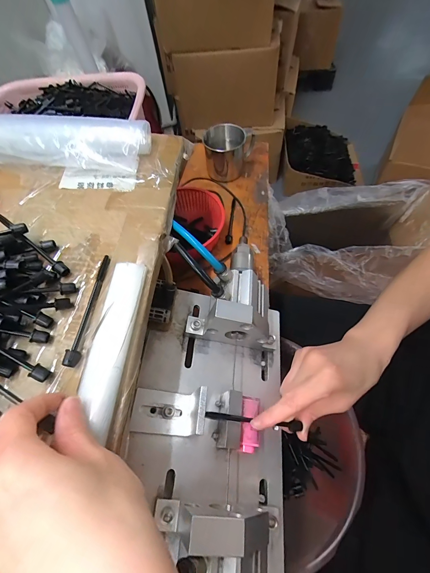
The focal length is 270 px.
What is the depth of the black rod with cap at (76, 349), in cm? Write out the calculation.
Edge pixels: (108, 257), (68, 367)
True size ≈ 9.7 cm
Size in the image = √((108 − 68)² + (367 − 257)²) = 117 px
Distance from the camera = focal length × true size / size in the image = 270 × 9.7 / 117 = 22.4 cm
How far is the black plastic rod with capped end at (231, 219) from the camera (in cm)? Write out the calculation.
Edge pixels: (232, 198), (228, 245)
True size ≈ 7.7 cm
Size in the image = √((232 − 228)² + (245 − 198)²) = 47 px
Distance from the camera = focal length × true size / size in the image = 270 × 7.7 / 47 = 44.2 cm
